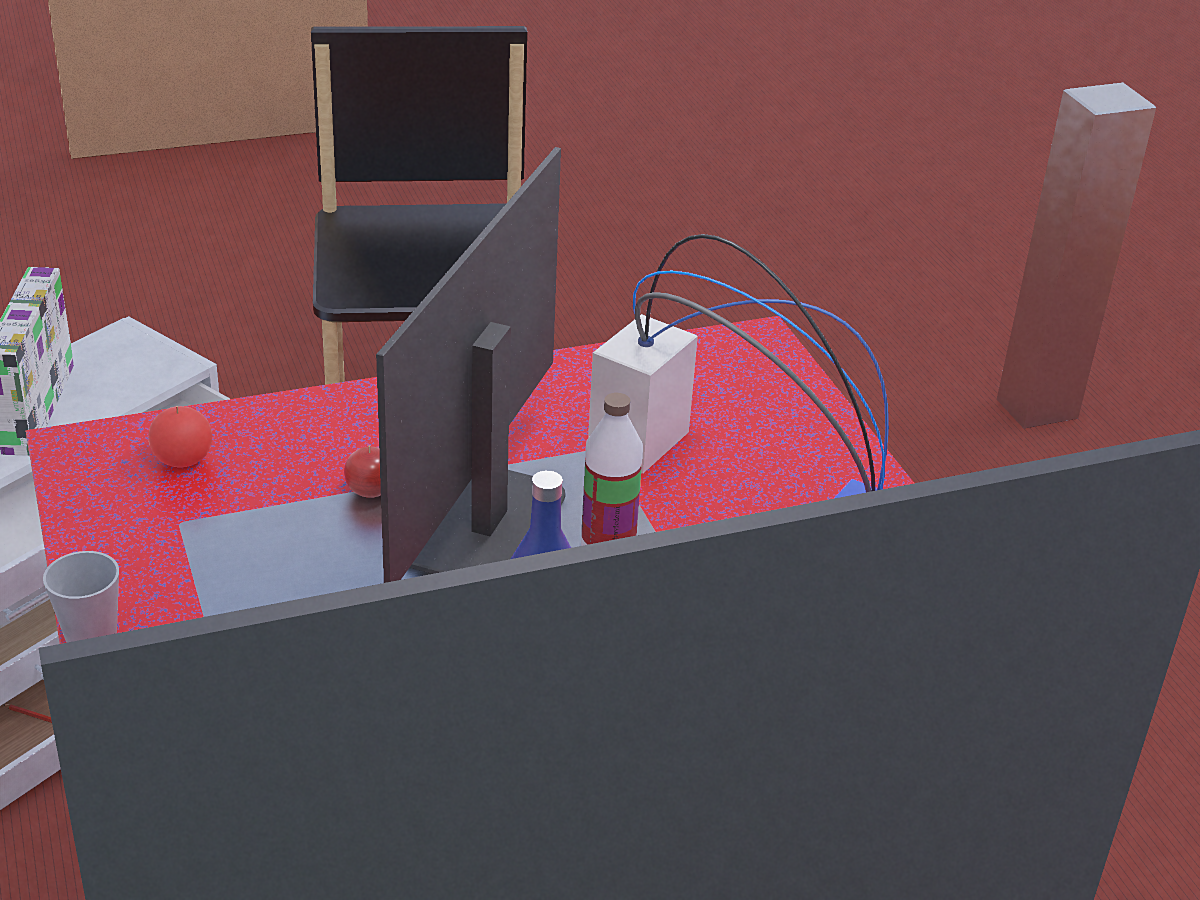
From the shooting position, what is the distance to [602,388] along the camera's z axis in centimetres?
224.6

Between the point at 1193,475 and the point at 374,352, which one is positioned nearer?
the point at 1193,475

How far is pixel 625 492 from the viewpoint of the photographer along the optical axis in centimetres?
207.6

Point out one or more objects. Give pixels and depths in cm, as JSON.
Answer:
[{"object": "bottle", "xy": [612, 475], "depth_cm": 205.7}, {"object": "cup", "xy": [84, 594], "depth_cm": 199.1}]

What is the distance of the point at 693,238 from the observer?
6.948ft

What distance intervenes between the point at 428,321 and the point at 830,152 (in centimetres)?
332.6

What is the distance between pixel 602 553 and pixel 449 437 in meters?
0.553

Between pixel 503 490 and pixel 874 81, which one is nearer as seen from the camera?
pixel 503 490

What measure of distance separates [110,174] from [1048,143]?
264.1cm

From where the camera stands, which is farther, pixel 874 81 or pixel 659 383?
pixel 874 81

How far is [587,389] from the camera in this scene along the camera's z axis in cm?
243.5

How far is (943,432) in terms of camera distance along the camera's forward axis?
3887 mm

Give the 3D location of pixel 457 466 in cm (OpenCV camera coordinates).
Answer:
(-16.6, 1.9, 204.8)

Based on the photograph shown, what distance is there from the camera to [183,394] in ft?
10.438

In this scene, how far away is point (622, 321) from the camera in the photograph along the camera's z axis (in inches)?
165.39

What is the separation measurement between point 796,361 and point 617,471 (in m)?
0.553

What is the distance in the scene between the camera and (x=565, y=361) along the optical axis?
8.167 ft

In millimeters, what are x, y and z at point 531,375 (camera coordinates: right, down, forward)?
(-87, -95, 2244)
